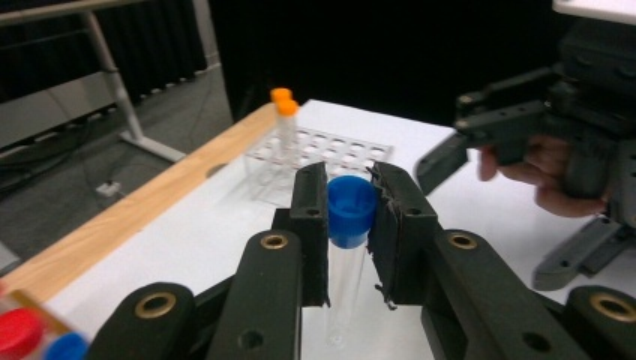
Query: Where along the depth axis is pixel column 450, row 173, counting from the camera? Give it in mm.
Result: About 212 millimeters from the camera.
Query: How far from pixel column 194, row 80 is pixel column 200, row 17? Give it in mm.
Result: 477 millimeters
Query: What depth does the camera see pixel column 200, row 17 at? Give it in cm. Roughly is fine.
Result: About 245 centimeters from the camera.
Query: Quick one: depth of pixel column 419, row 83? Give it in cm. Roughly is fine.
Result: 99 centimeters, roughly.
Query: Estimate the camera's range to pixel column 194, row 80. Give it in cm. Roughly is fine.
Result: Pixel column 194, row 80 sits about 247 centimeters away.
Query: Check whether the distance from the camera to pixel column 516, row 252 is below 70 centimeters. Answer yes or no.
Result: yes
